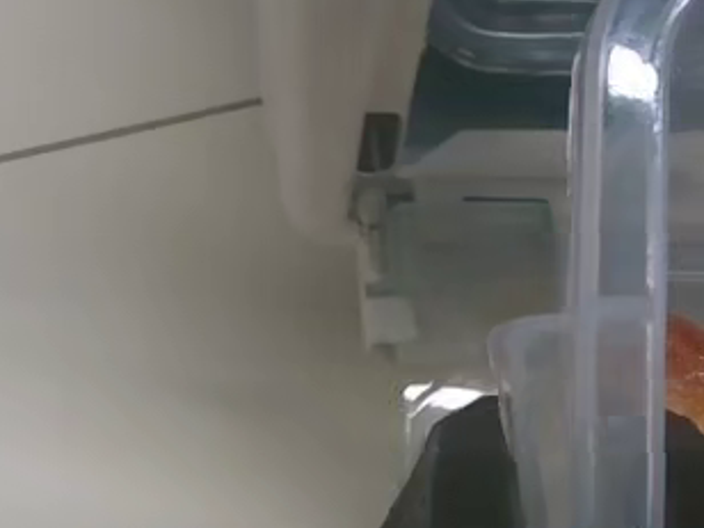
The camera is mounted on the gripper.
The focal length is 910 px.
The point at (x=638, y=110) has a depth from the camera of 75 millimetres.
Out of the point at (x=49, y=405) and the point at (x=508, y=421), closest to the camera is the point at (x=508, y=421).
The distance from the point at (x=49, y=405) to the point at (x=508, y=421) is 114 millimetres.
